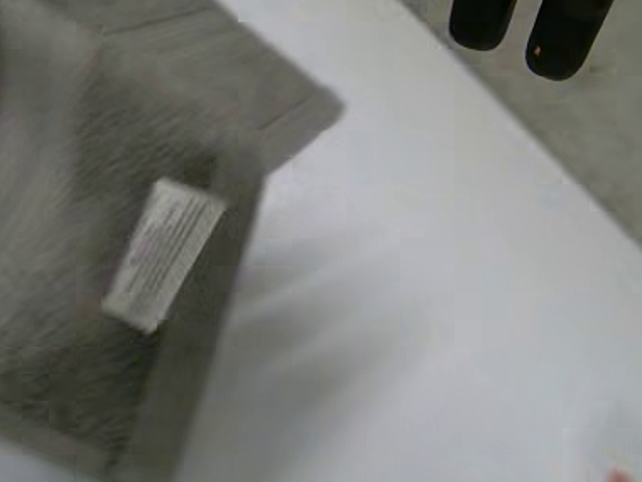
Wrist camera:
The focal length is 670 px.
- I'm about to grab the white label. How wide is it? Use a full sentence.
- The true width of the white label is 26mm.
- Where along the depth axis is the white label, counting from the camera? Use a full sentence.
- The white label is at a depth of 260mm.
